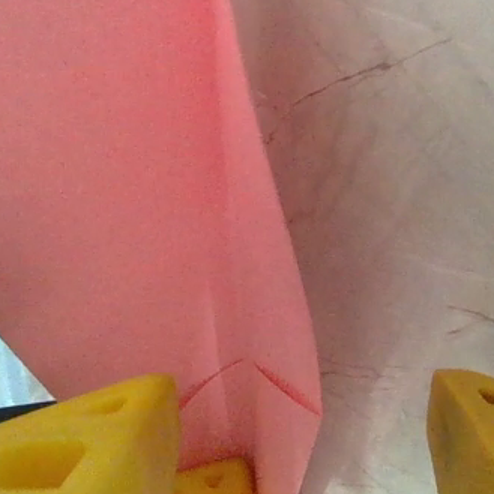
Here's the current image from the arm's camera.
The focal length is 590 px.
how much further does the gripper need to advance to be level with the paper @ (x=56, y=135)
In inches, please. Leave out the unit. 1.9
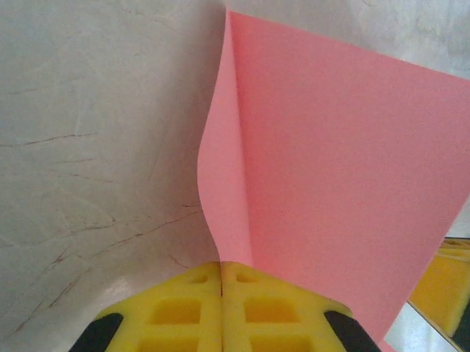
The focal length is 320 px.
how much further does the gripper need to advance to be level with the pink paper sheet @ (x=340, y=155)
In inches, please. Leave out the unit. 1.6
